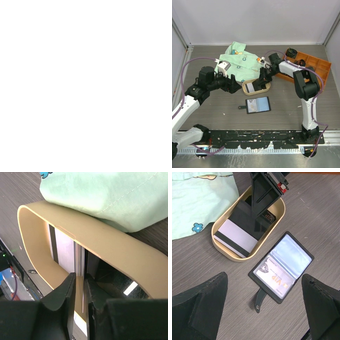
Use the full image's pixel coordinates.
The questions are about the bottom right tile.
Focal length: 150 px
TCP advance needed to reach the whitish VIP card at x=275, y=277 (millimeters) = 112
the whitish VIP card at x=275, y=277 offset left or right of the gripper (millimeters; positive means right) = 25
